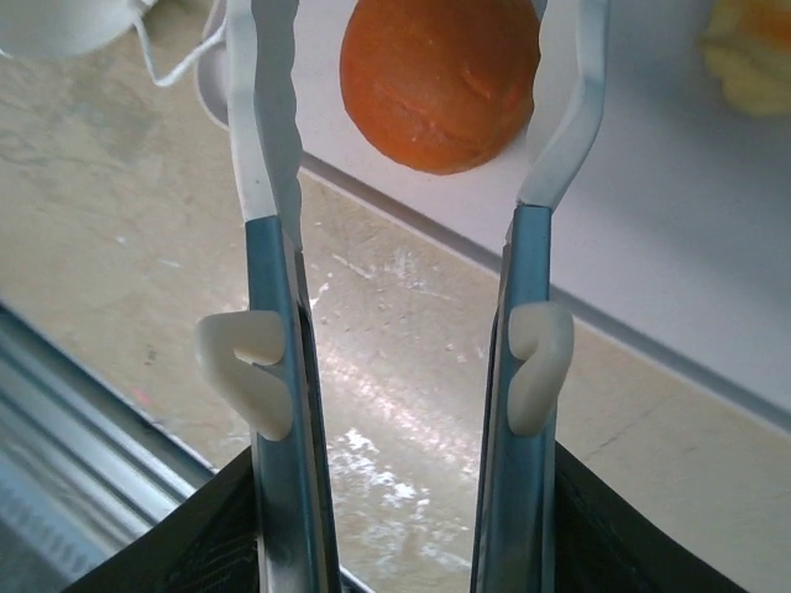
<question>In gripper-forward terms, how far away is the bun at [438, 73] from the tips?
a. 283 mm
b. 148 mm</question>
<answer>b</answer>
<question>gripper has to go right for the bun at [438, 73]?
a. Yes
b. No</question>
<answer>a</answer>
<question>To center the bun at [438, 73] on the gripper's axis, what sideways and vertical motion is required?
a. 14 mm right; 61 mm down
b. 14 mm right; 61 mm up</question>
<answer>b</answer>
